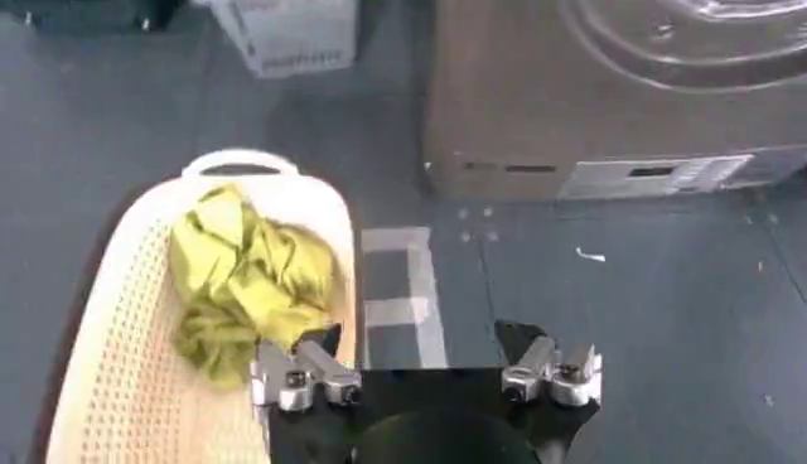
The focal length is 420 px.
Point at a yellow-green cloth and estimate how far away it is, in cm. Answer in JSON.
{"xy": [246, 284], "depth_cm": 53.6}
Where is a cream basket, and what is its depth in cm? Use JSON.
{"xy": [114, 365], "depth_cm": 44.3}
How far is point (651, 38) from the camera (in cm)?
43.9
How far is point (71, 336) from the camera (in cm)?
39.5
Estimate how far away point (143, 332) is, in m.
0.494
